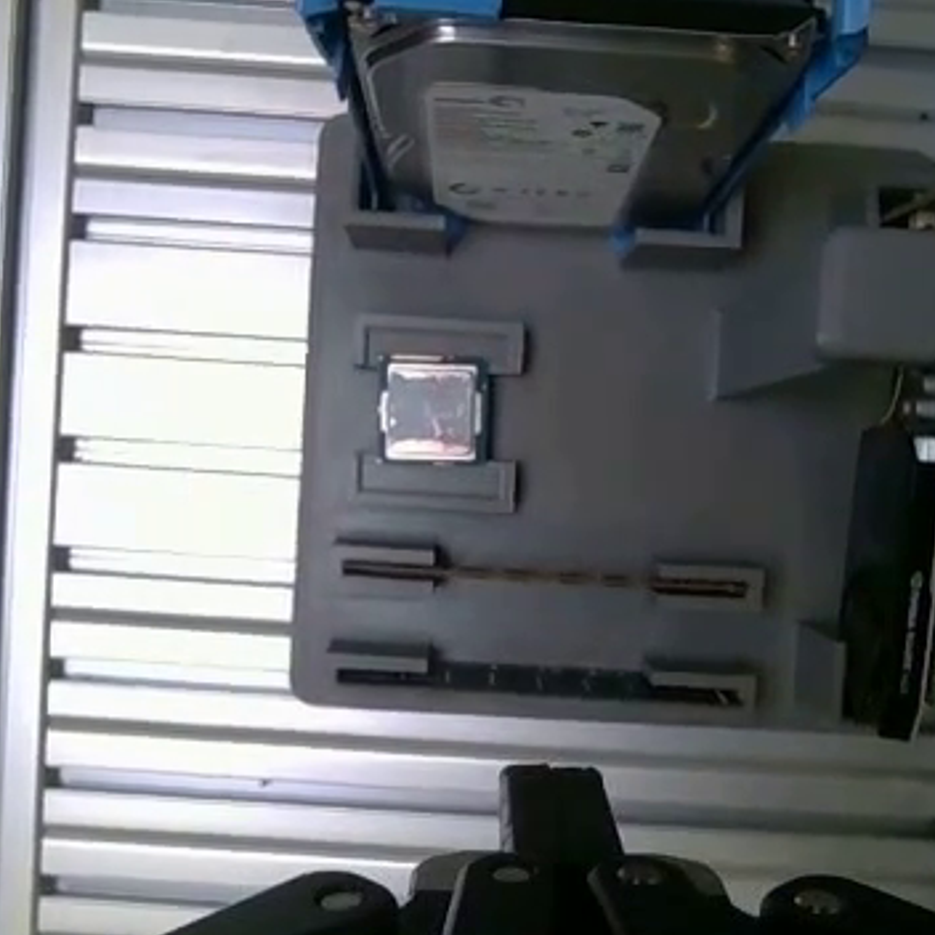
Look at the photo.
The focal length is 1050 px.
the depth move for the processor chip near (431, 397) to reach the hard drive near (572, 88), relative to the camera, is closer
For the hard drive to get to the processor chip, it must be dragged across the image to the left.
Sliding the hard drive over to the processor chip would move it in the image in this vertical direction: down.
